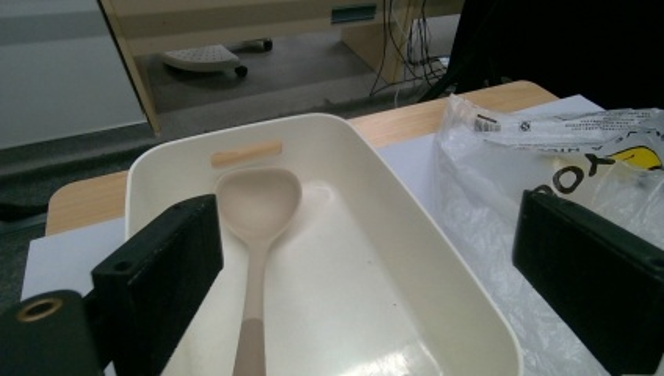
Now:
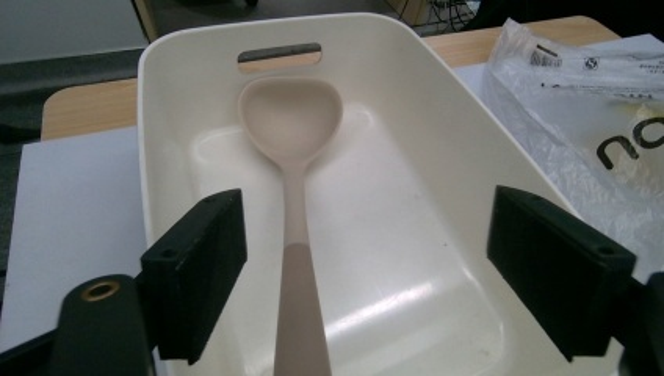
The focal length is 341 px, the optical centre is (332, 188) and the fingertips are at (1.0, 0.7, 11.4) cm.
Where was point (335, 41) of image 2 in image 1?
[292, 137]
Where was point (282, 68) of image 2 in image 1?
[250, 160]
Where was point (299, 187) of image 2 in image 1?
[261, 265]
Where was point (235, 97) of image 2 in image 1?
[210, 188]
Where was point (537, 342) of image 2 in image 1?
out of view
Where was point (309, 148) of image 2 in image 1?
[273, 227]
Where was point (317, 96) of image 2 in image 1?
[279, 182]
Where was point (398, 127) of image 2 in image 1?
[353, 201]
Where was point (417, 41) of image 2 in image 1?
[356, 135]
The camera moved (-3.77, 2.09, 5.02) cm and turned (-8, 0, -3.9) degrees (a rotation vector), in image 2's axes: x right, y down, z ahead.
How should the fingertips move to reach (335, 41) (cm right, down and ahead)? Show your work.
Same point in image 1: (292, 137)
Lens distortion: small
With the camera's turn undone = (292, 137) rotated by (8, 0, 3.9) degrees = (296, 84)
Disparity in y = 84 - 41 = 43 px
Pixels from centre = 84 - 188 = -104 px
Depth = (focal length * move down - pixels from centre * move ahead) / disparity = (341 * 2.09 - (-104) * 5.02) / 43 = (712.69 - (-522.08)) / 43 = 1234.77 / 43 = 28.7 cm
Right of the camera = (x - centre x) * depth / focal length = (335 - 332) * 28.7 / 341 = 0.3 cm
Down from the camera = (y - centre y) * depth / focal length = (41 - 188) * 28.7 / 341 = -12.4 cm
From the fingertips = (right, down, depth) - fingertips = (0.3, -12.4, 28.7) - (1.0, 0.7, 11.4) = (-0.7, -13.1, 17.3) cm
Is that point where the fingertips would close? no
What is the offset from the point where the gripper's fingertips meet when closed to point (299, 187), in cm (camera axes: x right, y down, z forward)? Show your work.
Same point in image 1: (261, 265)
Lens distortion: small
With the camera's turn undone = (261, 265) rotated by (8, 0, 3.9) degrees = (259, 211)
Disparity in x = 259 - 299 = -40 px
Pixels from centre = 259 - 332 = -73 px
Depth = (focal length * move right - pixels from centre * move ahead) / disparity = (341 * (-3.77) - (-73) * 5.02) / (-40) = (-1285.57 - (-366.46)) / (-40) = -919.11 / (-40) = 23.0 cm
Right of the camera = (x - centre x) * depth / focal length = (299 - 332) * 23.0 / 341 = -2.2 cm
Down from the camera = (y - centre y) * depth / focal length = (187 - 188) * 23.0 / 341 = -0.1 cm
From the fingertips = (right, down, depth) - fingertips = (-2.2, -0.1, 23.0) - (1.0, 0.7, 11.4) = (-3.2, -0.8, 11.6) cm
Is that point where the fingertips would close? no
